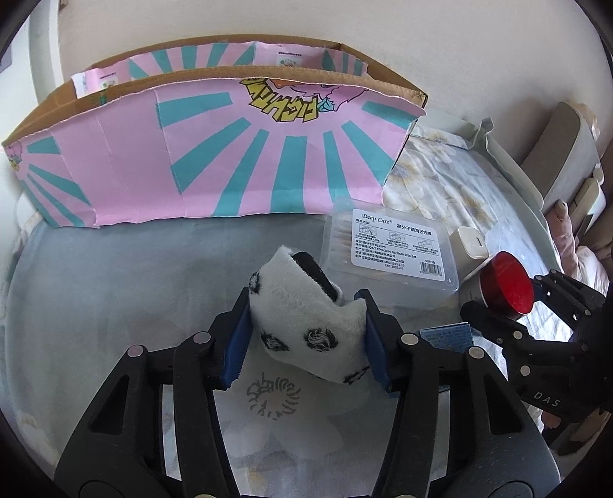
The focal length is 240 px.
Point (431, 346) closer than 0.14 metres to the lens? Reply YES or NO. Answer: YES
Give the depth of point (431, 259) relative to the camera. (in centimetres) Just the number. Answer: 12.7
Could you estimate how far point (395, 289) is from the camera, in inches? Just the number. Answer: 4.9
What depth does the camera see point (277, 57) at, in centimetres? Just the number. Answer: 20.4
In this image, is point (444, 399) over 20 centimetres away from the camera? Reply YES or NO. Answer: NO
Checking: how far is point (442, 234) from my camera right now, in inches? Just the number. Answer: 5.5
